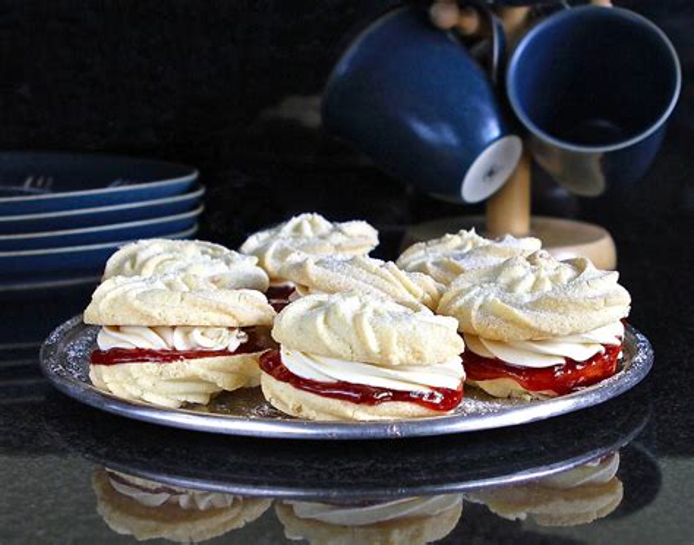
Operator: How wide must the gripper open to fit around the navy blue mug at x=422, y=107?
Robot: Roughly 94 mm
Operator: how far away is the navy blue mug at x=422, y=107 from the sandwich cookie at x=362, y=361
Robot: Roughly 241 mm
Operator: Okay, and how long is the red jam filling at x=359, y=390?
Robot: Roughly 69 mm
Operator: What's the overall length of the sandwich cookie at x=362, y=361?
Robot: Roughly 69 mm
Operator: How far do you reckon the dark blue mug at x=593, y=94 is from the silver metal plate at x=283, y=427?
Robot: Roughly 341 mm
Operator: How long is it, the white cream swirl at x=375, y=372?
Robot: Roughly 62 mm
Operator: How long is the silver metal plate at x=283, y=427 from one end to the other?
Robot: Roughly 209 mm
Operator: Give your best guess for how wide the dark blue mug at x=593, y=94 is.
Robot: Roughly 88 mm
